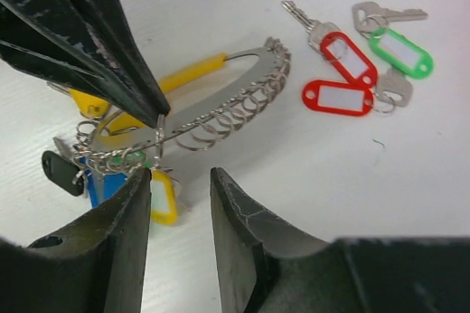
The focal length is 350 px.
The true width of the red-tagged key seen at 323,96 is 22mm.
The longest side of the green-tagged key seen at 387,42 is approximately 48mm.
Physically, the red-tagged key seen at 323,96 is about 49mm in length.
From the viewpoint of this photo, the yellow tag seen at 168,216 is 222mm away.
